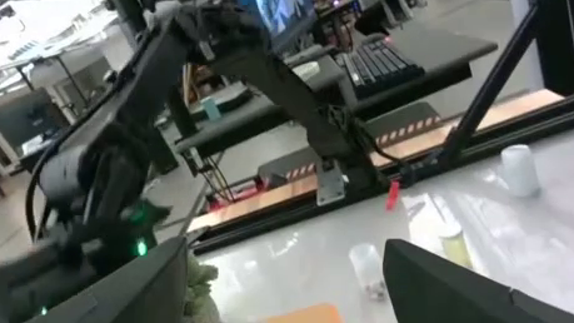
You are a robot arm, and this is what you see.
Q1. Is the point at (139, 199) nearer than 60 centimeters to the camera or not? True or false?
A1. True

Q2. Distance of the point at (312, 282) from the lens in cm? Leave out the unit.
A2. 55.2

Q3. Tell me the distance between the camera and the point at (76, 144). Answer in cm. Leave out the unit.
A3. 30.1

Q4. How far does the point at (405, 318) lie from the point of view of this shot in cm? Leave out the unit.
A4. 9.6

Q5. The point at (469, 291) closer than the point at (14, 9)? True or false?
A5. True

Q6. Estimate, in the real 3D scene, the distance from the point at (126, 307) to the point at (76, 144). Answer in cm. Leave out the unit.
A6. 27.5

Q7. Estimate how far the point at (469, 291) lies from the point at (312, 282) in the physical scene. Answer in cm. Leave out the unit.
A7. 49.6

